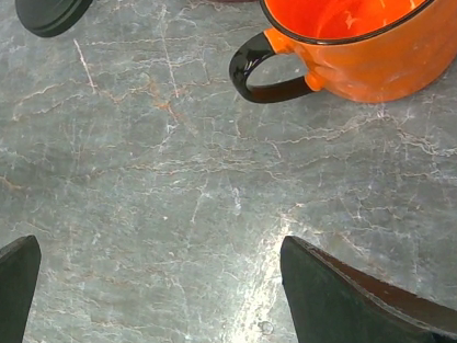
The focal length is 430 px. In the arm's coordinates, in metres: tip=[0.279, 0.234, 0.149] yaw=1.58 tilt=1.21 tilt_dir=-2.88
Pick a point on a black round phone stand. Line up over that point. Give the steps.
Black round phone stand: pixel (50, 4)
Spot straight below the gripper: (284, 271)
Offset right in the image: about -0.197 m
Offset up in the image: about 0.259 m
Image right, in the arm's axes = (cos(yaw), sin(yaw)) = (cos(1.58), sin(1.58)) = (-0.009, 1.000)
Image up, in the arm's axes = (-sin(yaw), cos(yaw)) = (-1.000, -0.009)
Move = offset right * image right + offset up * image up = -0.197 * (-0.009, 1.000) + 0.259 * (-1.000, -0.009) = (-0.257, -0.199) m
New position = tip + move = (0.279, 0.234) + (-0.257, -0.199) = (0.022, 0.035) m
Distance to move = sqrt((-0.257)^2 + (-0.199)^2) = 0.325 m
Already lined up (within 0.02 m)? 0.325 >= 0.02, so no
